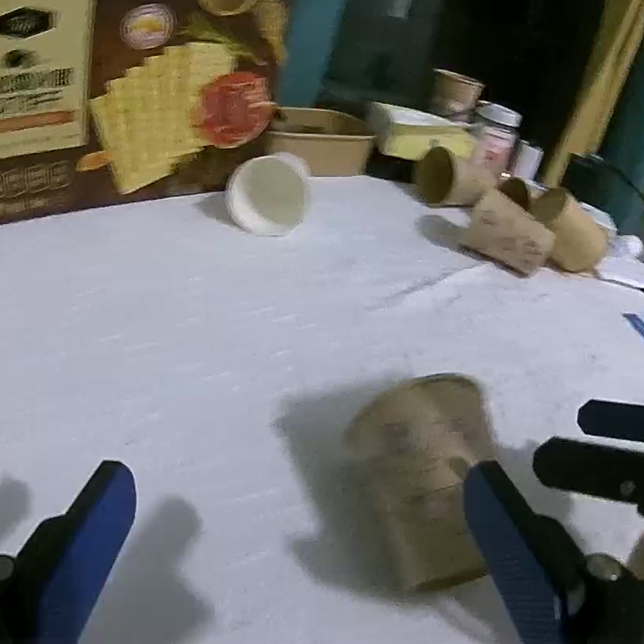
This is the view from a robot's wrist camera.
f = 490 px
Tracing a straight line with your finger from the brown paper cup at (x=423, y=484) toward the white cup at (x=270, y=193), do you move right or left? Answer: left
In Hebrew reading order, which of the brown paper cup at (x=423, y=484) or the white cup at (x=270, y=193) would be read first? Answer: the brown paper cup
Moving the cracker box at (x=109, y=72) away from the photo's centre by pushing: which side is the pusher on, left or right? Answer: right
